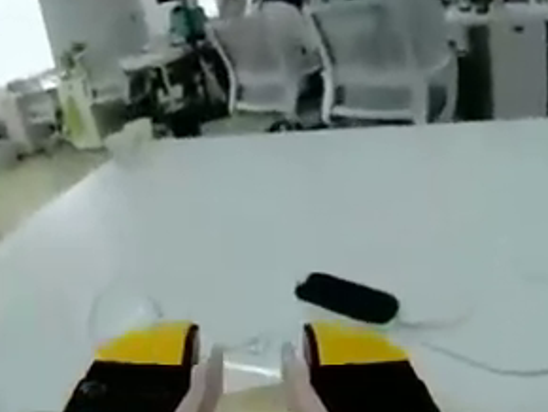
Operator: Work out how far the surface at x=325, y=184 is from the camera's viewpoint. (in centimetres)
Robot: 66.2
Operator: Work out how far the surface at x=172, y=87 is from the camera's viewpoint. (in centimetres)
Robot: 369.3
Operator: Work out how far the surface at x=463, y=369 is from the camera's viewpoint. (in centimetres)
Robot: 30.7
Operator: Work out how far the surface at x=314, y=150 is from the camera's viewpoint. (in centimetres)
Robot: 79.3
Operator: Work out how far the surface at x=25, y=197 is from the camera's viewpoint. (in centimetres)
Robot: 283.7
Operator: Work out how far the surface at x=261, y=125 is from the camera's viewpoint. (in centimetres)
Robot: 211.7
